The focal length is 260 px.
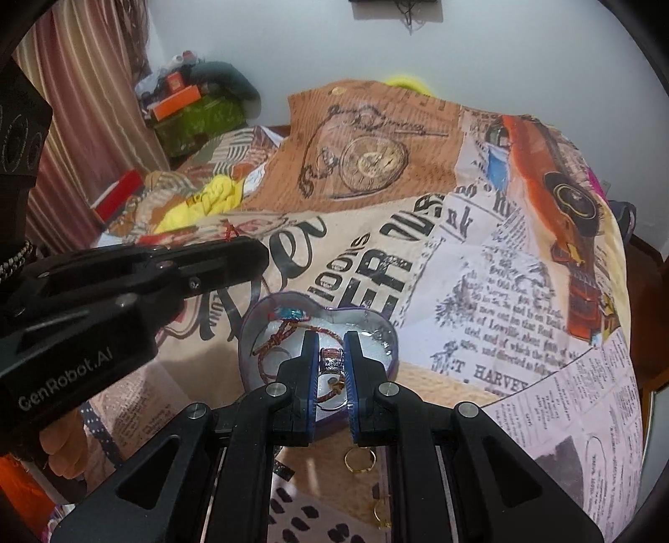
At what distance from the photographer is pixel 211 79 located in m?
1.033

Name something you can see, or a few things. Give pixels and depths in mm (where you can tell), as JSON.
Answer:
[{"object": "bedspread", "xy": [418, 259], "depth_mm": 208}, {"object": "braided bracelet", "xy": [272, 343]}, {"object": "purple heart-shaped tin", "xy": [251, 330], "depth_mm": 167}, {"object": "jewelled ring", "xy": [331, 359]}]

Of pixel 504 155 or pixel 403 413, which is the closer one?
pixel 403 413

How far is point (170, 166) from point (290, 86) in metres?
0.970

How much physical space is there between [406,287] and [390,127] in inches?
15.17

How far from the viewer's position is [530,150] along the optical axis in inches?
15.20

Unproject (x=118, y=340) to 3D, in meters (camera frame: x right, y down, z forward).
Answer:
(-0.053, 0.016, 0.048)

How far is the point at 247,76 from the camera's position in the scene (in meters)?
1.188

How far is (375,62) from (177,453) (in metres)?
1.417

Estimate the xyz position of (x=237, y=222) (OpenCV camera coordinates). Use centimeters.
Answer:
(-13.8, -8.3, 37.8)

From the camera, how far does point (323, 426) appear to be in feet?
0.401

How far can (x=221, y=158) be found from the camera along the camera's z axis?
34.04 inches

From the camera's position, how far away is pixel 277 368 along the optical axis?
0.150m

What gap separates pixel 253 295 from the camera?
0.245m

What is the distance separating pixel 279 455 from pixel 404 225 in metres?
0.220

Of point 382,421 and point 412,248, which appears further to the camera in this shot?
point 412,248

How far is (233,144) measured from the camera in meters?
0.877

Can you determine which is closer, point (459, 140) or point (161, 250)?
point (161, 250)
